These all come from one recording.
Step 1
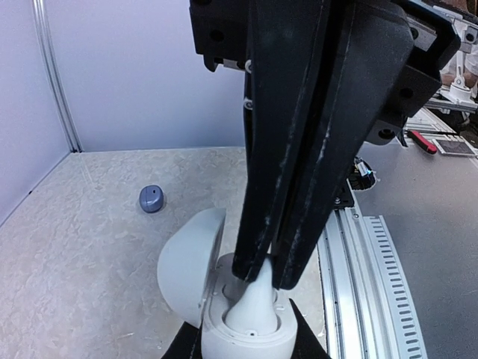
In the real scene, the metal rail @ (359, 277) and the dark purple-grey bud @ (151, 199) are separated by 0.38m, point to point.
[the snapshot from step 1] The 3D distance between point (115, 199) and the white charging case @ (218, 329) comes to 0.52m.
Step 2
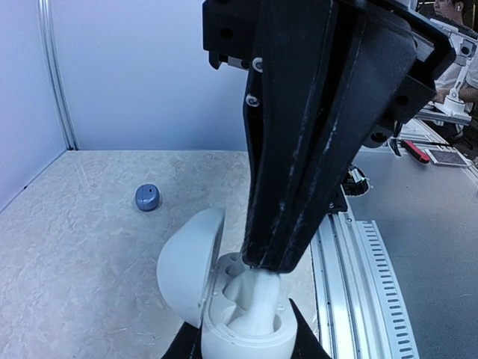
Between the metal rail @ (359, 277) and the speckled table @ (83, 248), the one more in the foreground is the metal rail.
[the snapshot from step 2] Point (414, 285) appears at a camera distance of 0.31m.
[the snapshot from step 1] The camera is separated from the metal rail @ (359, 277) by 0.33m.
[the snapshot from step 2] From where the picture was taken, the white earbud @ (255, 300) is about 0.06m away.
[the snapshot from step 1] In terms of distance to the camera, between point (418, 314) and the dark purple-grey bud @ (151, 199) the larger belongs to the dark purple-grey bud @ (151, 199).
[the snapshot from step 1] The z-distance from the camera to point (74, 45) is 0.60m.
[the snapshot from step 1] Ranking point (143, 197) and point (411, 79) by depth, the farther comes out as point (143, 197).
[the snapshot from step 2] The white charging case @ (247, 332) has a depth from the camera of 0.06m.
